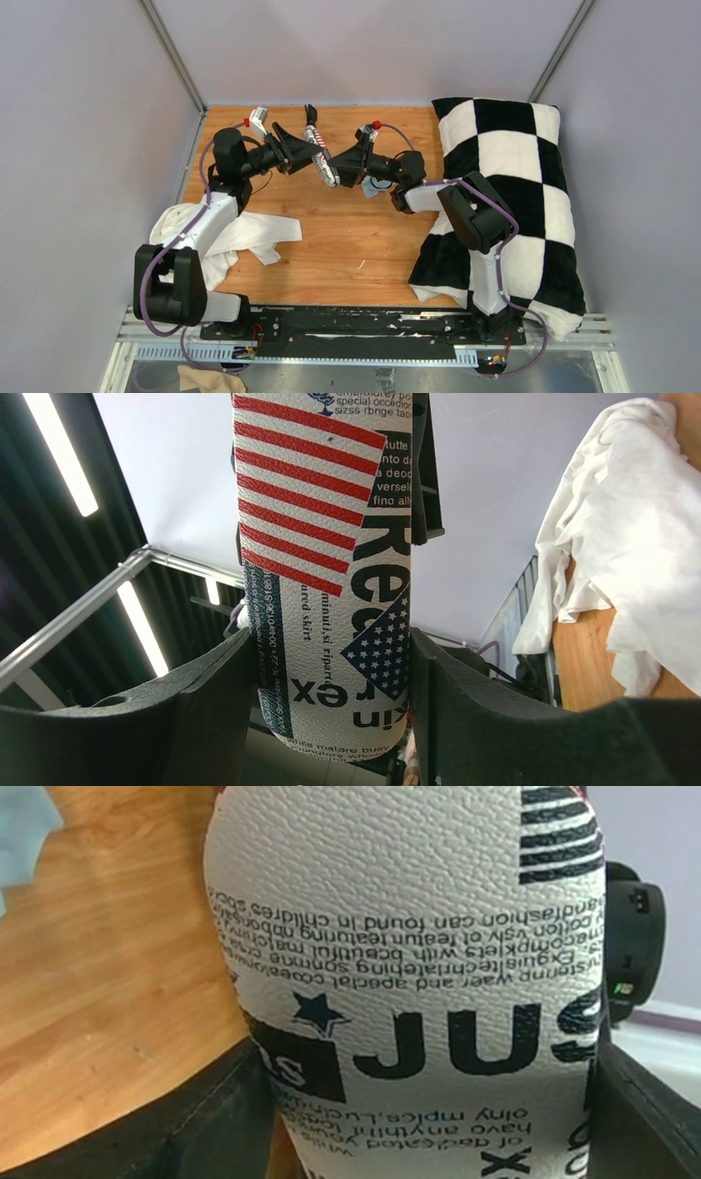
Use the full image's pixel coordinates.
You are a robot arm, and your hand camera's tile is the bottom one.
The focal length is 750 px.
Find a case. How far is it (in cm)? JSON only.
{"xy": [421, 982], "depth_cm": 10.9}
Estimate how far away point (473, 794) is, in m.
0.099
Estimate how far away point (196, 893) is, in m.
0.513
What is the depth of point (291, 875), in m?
0.103
